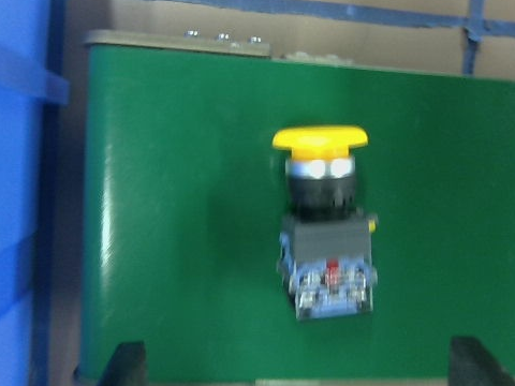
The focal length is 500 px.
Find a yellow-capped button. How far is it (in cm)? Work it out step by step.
Position in the image: (310, 143)
Opposite edges: (273, 144), (367, 140)
Apparent size = sqrt((367 - 273)**2 + (144 - 140)**2) = 94 px
Real size ~ 4.4 cm
Distance from the camera = focal length * real size / apparent size = 500 * 4.4 / 94 = 23.4 cm
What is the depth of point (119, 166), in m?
0.21
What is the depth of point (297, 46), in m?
0.29
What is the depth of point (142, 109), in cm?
21.3
